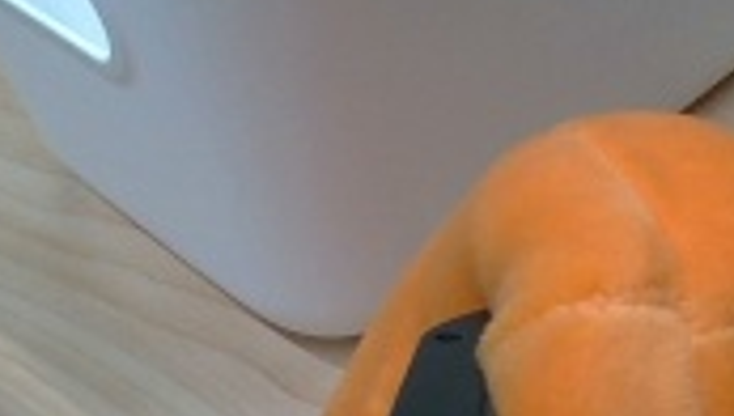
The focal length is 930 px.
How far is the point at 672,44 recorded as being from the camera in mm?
287

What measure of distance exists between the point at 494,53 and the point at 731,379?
165mm

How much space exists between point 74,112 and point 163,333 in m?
0.07

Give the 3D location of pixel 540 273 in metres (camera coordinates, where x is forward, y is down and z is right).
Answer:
(0.088, 0.006, 0.017)

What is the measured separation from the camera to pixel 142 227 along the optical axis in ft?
1.01

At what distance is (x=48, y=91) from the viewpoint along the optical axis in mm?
288

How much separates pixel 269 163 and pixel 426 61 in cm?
4.2

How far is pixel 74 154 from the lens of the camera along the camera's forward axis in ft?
1.03

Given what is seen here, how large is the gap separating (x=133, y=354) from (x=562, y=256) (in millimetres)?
210

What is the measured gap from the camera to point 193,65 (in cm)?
20.4

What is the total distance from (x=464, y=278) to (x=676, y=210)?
33 millimetres

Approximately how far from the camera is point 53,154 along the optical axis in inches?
14.13

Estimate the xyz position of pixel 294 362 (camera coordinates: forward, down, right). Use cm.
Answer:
(26.5, 4.4, -1.9)

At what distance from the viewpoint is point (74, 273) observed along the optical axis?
1.011ft

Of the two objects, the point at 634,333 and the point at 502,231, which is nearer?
the point at 634,333

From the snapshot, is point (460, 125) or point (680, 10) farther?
point (680, 10)

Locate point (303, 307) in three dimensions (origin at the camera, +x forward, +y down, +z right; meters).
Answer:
(0.250, 0.027, -0.016)

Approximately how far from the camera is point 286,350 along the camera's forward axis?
269 mm

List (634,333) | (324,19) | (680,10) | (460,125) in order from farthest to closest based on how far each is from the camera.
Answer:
1. (680,10)
2. (460,125)
3. (324,19)
4. (634,333)

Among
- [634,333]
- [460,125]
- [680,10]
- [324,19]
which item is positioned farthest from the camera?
[680,10]

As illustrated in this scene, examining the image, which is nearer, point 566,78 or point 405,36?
point 405,36

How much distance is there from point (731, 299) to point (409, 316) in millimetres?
60

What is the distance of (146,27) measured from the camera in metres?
0.21
